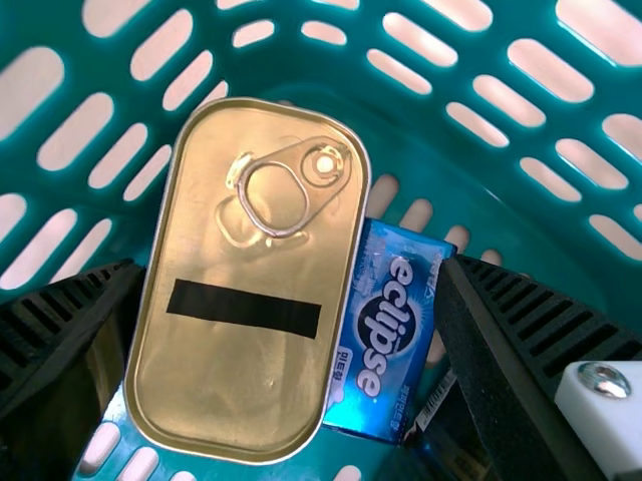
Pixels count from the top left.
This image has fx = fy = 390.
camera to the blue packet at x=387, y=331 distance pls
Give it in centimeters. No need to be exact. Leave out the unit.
14

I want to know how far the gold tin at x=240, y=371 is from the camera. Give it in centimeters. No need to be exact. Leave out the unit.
11

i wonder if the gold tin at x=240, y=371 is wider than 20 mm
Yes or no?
Yes

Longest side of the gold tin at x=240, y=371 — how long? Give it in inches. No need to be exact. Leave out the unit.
4

